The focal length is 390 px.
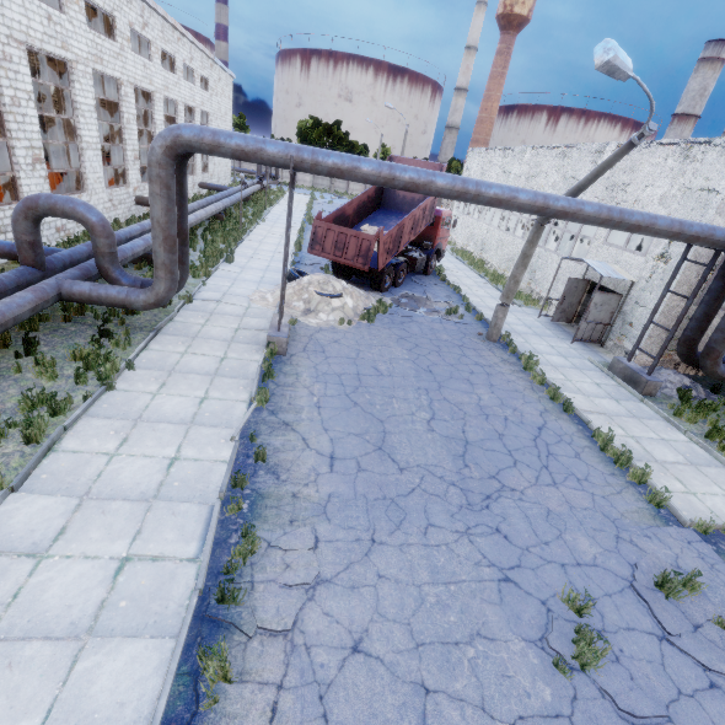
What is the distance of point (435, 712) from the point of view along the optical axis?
442 cm

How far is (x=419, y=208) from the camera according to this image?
17.9m

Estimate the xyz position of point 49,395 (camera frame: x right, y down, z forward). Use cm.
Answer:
(-609, 63, 765)

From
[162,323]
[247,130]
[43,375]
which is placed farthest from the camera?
[247,130]

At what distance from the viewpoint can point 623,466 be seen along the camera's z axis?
931cm

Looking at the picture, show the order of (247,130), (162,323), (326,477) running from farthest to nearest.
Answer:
(247,130)
(162,323)
(326,477)

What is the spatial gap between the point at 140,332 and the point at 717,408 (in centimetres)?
1805

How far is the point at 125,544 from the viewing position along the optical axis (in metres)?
5.52

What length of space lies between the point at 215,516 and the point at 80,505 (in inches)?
79.7

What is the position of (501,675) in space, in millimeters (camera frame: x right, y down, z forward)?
(1719, 3855, 4867)

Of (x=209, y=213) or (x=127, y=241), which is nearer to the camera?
(x=127, y=241)

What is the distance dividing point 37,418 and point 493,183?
10921mm

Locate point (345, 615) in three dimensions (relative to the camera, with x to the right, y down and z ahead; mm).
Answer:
(-220, 3320, 5188)

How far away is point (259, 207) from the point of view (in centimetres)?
3420

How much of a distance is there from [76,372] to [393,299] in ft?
40.4

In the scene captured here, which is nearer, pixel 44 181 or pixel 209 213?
pixel 44 181

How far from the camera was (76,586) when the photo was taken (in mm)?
4927

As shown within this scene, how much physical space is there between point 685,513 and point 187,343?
12.5m

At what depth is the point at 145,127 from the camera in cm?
2550

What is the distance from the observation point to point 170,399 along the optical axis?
8.59 meters

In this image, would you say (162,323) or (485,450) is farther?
(162,323)

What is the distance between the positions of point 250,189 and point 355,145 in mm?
37912

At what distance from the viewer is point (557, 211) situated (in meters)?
10.2
